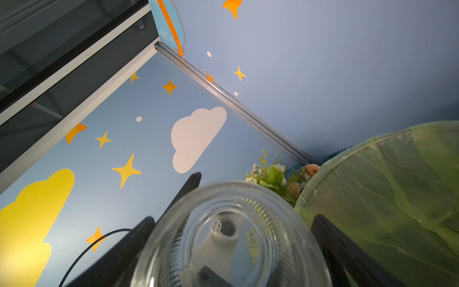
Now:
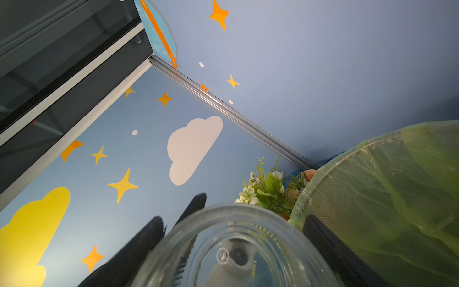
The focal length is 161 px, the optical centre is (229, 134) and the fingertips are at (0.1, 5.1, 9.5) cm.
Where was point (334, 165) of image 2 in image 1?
[341, 159]
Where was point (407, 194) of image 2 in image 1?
[409, 189]
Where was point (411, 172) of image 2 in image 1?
[416, 168]
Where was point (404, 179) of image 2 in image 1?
[407, 175]
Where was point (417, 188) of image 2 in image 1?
[419, 184]
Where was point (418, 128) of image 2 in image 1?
[429, 126]
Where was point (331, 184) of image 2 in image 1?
[336, 177]
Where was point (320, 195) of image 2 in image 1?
[325, 187]
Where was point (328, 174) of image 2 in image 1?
[334, 168]
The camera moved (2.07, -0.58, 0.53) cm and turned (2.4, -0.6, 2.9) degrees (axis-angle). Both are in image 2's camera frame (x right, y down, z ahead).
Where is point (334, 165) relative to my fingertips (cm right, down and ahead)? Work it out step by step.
In image 1: (341, 159)
Lens distortion: small, but non-square pixels can throw off triangulation
Estimated depth ≈ 24.8 cm
Right of the camera ≈ 16.1 cm
Down from the camera ≈ 4.4 cm
Offset = (right, down, depth) - fingertips = (16.1, 4.4, 24.8) - (0.1, 5.1, 9.5) = (16.0, -0.7, 15.3) cm
Would closing now pinch that exact spot? no
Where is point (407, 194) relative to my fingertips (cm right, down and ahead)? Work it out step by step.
In image 1: (409, 189)
Lens distortion: small
Without the rotation = (409, 189) rotated by (-2.4, 0.6, -2.9) degrees = (418, 188)
Shift in x = 418 - 407 = 11 px
Pixels from centre = 418 - 229 = 189 px
Depth = (focal length · move right - pixels from centre · move ahead) / shift = (161 · 2.07 - 189 · 0.53) / 11 = (333.27 - 100.17) / 11 = 233.1 / 11 = 21.2 cm
Right of the camera ≈ 23.5 cm
Down from the camera ≈ 7.4 cm
Offset = (right, down, depth) - fingertips = (23.5, 7.4, 21.2) - (0.1, 5.1, 9.5) = (23.4, 2.3, 11.7) cm
Would closing now pinch that exact spot? no
